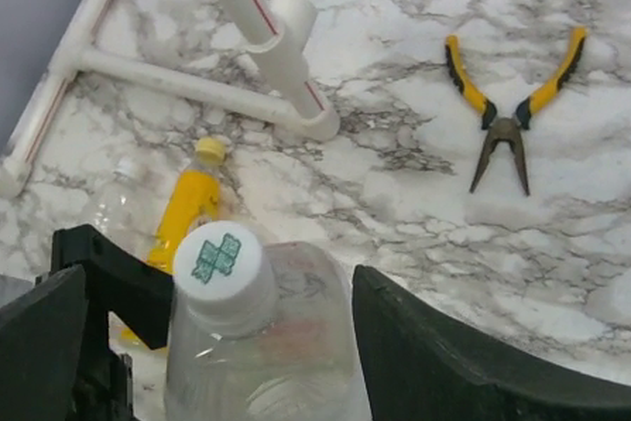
**If you cut the picture in two and binned the half with the yellow cap located at column 211, row 150, which half, right or left, did you bin?**
left

**Moving at the same steady speed straight from the camera, which could the gripper reach last, the whitish bottle cap located at column 223, row 267 or the yellow bottle located at column 195, row 199?**
the yellow bottle

**To make the yellow bottle located at column 195, row 199 as far from the camera as the whitish bottle cap located at column 223, row 267, which way would the yellow bottle located at column 195, row 199 need to move, toward the camera or away from the camera?**
toward the camera

**Using screen coordinates where y increases downward, is the dy needed to move a cursor from the yellow bottle located at column 195, row 199 to the whitish bottle cap located at column 223, row 267 positive or negative?**
positive

